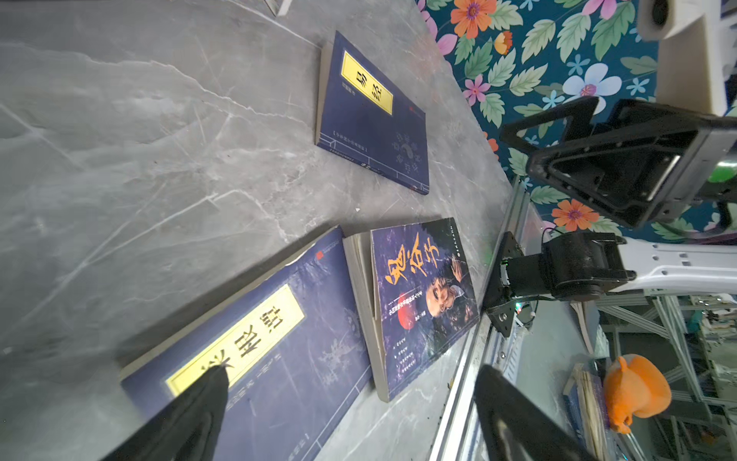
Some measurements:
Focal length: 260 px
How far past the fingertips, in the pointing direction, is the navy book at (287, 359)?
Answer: around 3.0 inches
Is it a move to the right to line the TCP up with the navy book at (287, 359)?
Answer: no
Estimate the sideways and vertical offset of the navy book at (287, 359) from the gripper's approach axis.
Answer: left by 1.9 inches and down by 3.2 inches
